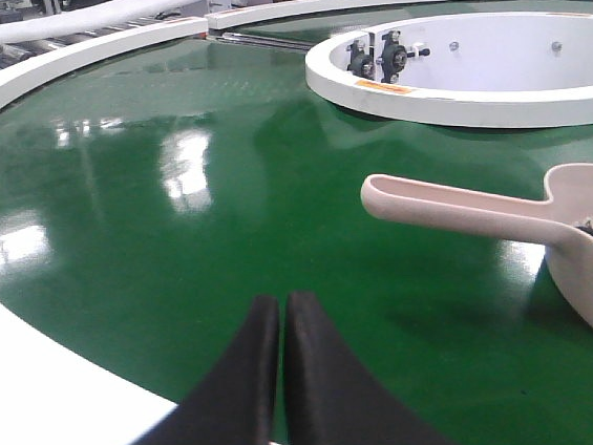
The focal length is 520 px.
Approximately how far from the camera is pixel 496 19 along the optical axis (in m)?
1.07

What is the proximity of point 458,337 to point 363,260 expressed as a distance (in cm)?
9.8

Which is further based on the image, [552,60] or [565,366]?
[552,60]

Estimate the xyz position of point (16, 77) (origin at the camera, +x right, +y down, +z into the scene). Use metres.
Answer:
(-0.479, -0.248, 0.866)

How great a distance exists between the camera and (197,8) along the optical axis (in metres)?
1.76

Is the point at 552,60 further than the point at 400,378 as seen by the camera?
Yes

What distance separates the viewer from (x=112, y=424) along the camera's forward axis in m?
0.23

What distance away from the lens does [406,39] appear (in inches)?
42.16

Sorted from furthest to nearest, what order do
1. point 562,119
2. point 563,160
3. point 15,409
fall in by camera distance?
point 562,119
point 563,160
point 15,409

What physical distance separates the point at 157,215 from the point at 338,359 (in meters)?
0.42

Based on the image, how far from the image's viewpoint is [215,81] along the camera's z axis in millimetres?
899

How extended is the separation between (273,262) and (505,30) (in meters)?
0.91

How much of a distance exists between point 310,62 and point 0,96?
19.62 inches

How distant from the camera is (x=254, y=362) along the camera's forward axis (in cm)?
8.6

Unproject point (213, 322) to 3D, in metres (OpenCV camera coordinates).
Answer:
(-0.056, 0.067, 0.348)

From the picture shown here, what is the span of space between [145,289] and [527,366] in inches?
10.13

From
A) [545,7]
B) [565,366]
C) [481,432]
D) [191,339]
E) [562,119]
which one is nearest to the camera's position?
[481,432]

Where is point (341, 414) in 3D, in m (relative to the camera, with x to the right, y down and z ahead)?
(0.006, 0.026, 0.072)

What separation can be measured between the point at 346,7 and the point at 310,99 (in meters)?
0.91

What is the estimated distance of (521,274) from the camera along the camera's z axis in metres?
0.37

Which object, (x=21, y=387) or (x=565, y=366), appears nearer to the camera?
(x=21, y=387)

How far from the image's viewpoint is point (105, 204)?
50.8 centimetres

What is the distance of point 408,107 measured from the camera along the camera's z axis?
2.076 feet
